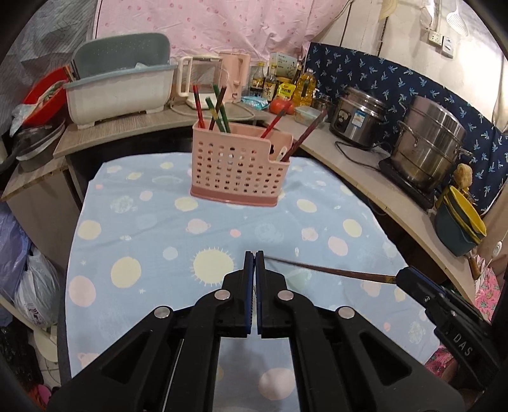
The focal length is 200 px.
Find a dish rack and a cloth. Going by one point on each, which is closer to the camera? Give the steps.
Dish rack: at (235, 166), depth: about 34.9 cm
Cloth: at (149, 245), depth: about 28.0 cm
Comparison: 28.0 < 34.9
Answer: cloth
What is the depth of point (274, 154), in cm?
40.0
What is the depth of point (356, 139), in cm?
78.4
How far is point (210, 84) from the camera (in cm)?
86.4
